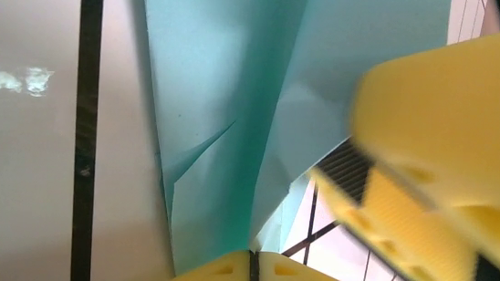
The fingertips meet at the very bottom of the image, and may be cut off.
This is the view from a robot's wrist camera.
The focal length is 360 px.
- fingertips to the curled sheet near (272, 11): 0.070 metres
